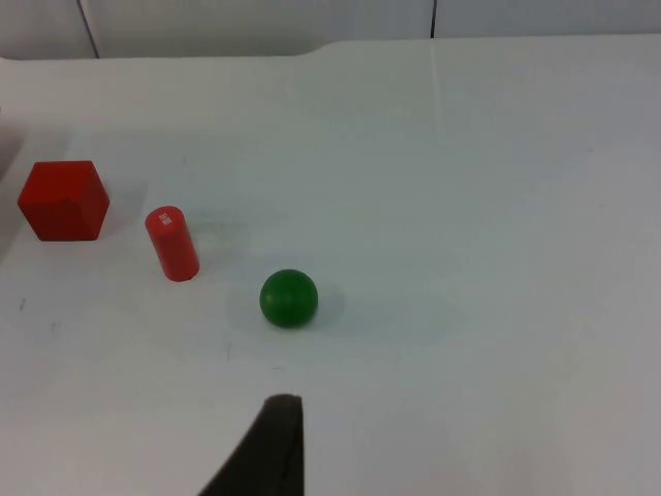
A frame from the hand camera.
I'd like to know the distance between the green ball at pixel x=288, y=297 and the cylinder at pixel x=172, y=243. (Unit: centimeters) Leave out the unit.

9.9

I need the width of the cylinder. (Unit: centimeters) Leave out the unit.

2.9

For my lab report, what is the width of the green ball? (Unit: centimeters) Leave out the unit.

4.3

